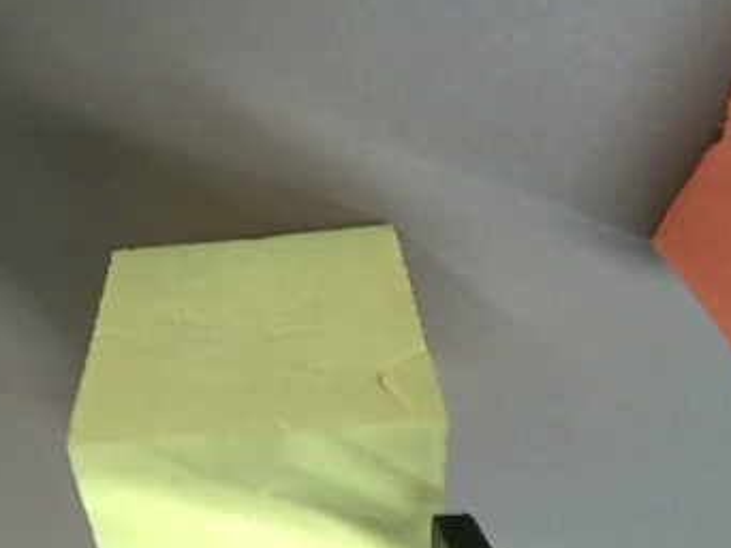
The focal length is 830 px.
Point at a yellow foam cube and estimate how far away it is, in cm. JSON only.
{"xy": [261, 427], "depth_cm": 13.2}
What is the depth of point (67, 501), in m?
0.23
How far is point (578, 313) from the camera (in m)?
0.19
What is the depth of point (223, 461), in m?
0.13
